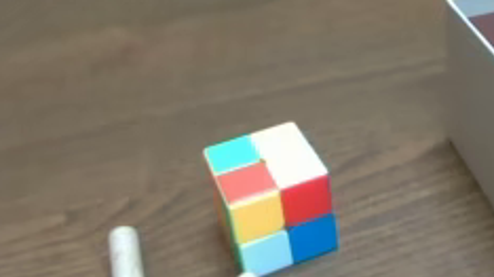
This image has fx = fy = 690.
I'm curious how wide the colour cube near (269, 172) is. (in millimeters) 51
What's the z-distance of the colour cube near (269, 172) from the camera? (in millimeters) 325
